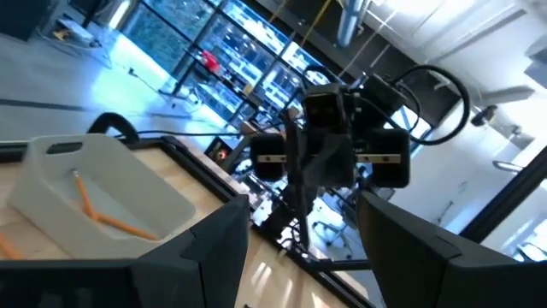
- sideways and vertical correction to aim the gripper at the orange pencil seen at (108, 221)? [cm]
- 25.0 cm left; 16.5 cm down
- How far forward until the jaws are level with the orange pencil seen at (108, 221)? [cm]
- 24.1 cm
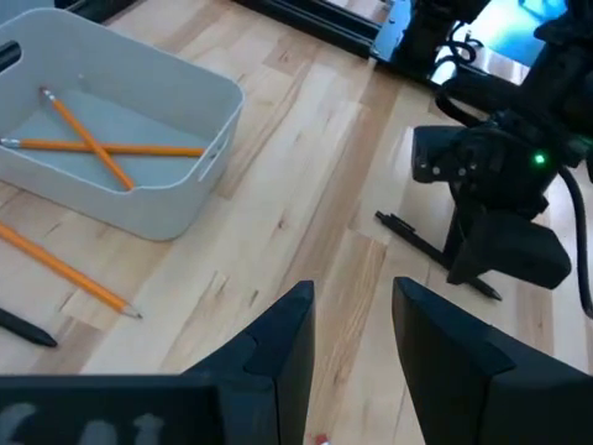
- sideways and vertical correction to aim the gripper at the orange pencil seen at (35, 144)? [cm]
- 25.4 cm left; 0.6 cm up
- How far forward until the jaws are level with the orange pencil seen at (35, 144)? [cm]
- 25.0 cm
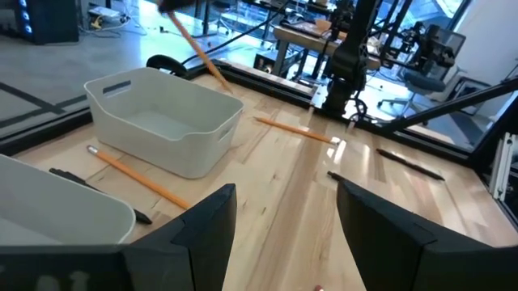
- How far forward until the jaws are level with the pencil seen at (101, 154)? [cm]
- 23.2 cm
